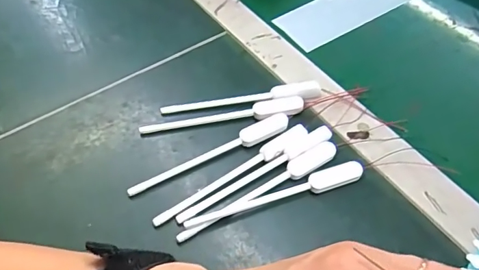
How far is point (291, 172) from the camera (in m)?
0.350
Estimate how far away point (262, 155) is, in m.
0.357
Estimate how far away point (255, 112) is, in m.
0.401
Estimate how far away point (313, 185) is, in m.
0.347
